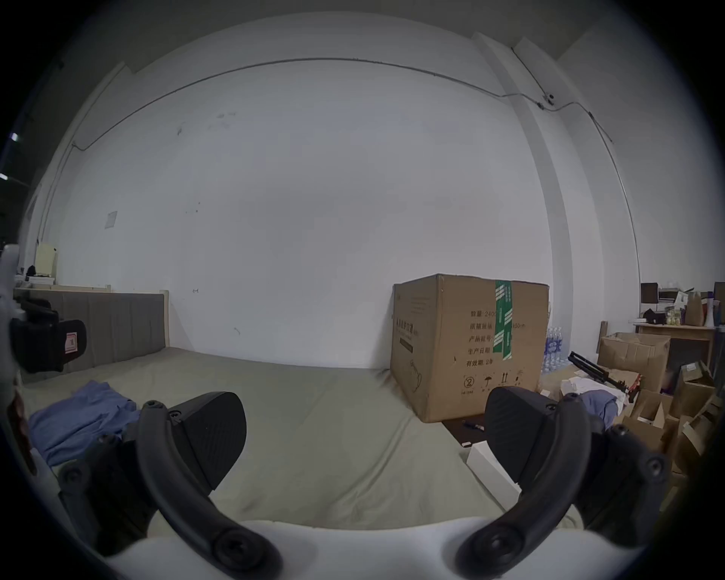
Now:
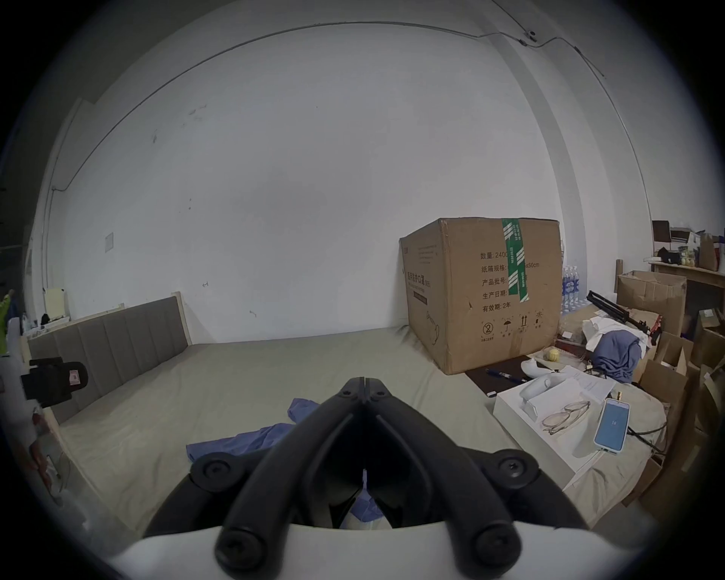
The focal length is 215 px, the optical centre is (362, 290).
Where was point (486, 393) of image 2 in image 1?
[461, 443]
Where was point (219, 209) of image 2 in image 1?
[224, 219]
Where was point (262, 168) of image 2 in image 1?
[274, 189]
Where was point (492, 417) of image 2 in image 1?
[466, 466]
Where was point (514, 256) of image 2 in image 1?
[502, 317]
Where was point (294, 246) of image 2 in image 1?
[290, 273]
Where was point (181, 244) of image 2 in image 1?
[179, 244]
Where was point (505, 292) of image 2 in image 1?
[489, 349]
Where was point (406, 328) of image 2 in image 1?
[387, 372]
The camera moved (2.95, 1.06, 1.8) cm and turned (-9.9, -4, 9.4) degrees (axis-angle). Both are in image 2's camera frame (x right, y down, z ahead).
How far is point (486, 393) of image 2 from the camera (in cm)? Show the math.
Same point in image 1: (461, 443)
Lens distortion: too large to triangulate
Depth by eye: about 48.7 cm
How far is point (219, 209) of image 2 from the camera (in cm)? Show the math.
Same point in image 1: (224, 219)
Lens distortion: too large to triangulate
Depth by eye: about 110.7 cm
